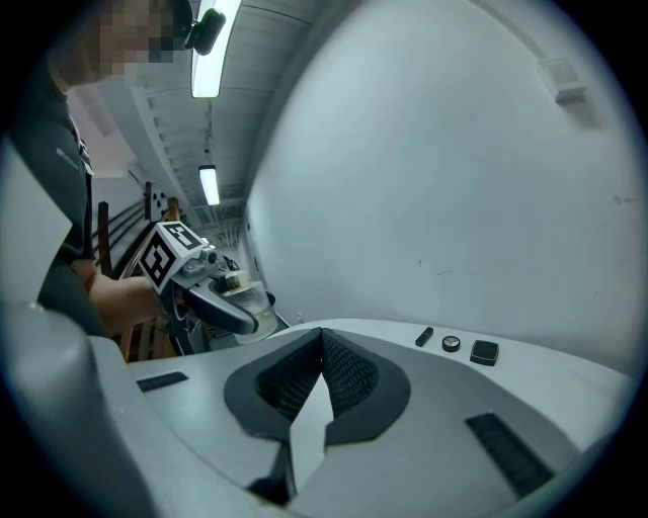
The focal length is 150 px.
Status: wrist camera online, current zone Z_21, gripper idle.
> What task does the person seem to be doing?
Handling a clear container with a gripper
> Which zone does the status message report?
The status message reports zone Z_21.
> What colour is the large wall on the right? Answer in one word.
White
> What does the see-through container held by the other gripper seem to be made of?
Clear plastic or glass
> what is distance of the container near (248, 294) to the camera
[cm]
approx. 18.7 cm
